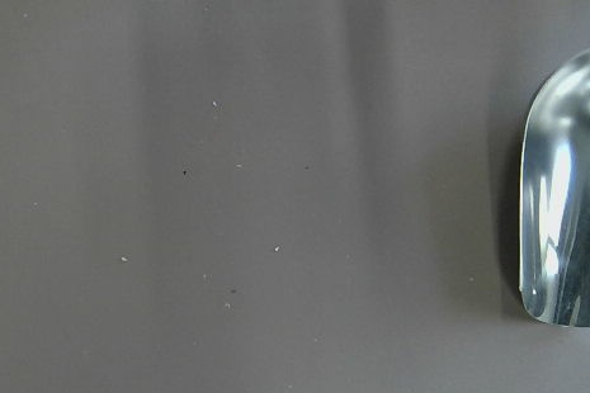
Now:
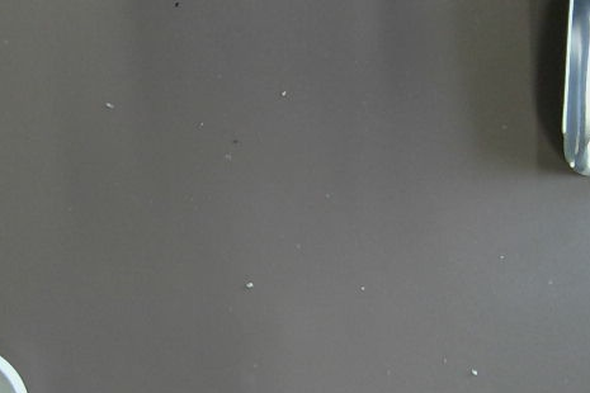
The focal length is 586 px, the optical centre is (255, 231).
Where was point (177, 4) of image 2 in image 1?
[184, 173]
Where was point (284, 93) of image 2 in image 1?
[277, 248]
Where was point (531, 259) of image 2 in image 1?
out of view
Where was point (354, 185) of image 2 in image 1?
[339, 331]
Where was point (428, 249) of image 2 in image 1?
[407, 389]
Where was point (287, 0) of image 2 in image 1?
[279, 170]
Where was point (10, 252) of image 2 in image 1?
[30, 391]
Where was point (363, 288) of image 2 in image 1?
out of view
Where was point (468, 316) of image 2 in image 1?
out of view
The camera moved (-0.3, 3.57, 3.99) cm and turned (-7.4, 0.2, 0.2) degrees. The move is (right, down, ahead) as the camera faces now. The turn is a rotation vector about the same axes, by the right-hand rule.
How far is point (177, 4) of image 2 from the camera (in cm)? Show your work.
Same point in image 1: (184, 173)
Lens distortion: small
Corrected for the turn = (184, 173) rotated by (7.4, -0.2, -0.2) degrees = (180, 95)
Shift in y = 95 - 4 = 91 px
Pixels from centre = 95 - 231 = -136 px
Depth = (focal length · move down - pixels from centre · move ahead) / shift = (586 · 3.57 - (-136) · 3.99) / 91 = (2092.02 - (-542.64)) / 91 = 2634.66 / 91 = 29.0 cm
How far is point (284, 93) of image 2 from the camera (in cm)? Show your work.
Same point in image 1: (277, 248)
Lens distortion: small
Corrected for the turn = (277, 248) rotated by (7.4, -0.2, -0.2) degrees = (275, 172)
Shift in y = 172 - 93 = 79 px
Pixels from centre = 172 - 231 = -59 px
Depth = (focal length · move down - pixels from centre · move ahead) / shift = (586 · 3.57 - (-59) · 3.99) / 79 = (2092.02 - (-235.41)) / 79 = 2327.43 / 79 = 29.5 cm
